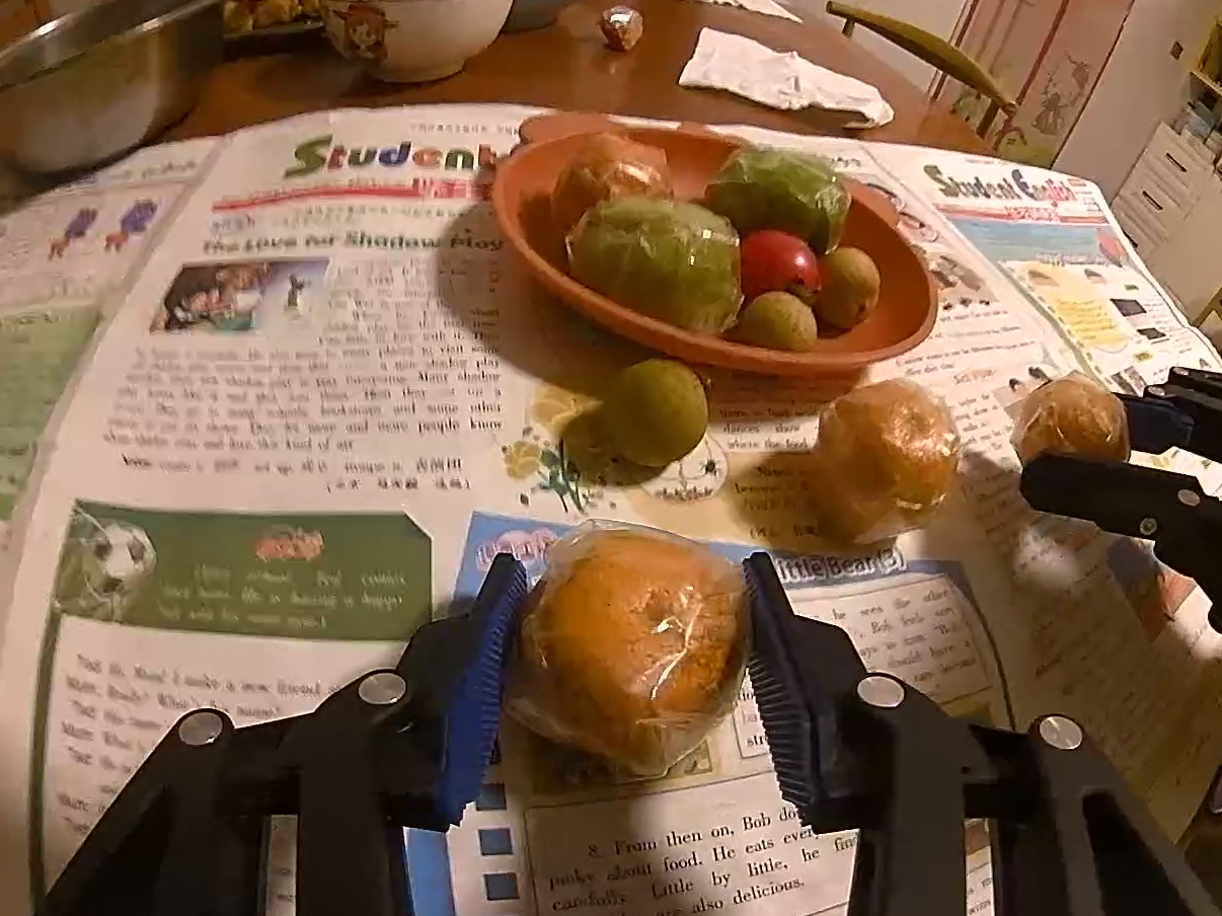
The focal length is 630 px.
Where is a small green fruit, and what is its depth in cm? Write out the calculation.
Location: (654, 413)
Edges: (606, 437), (703, 388)
Size in the image = √((703 - 606)² + (437 - 388)²) = 109 px
True size ≈ 2.7 cm
Distance from the camera = focal length · true size / size in the image = 630 · 2.7 / 109 = 15.6 cm
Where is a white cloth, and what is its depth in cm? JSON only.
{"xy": [727, 62], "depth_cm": 40.8}
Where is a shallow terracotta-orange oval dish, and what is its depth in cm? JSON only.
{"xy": [907, 308], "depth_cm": 20.5}
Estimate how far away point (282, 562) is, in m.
0.126
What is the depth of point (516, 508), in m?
0.148
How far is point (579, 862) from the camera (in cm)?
9.9
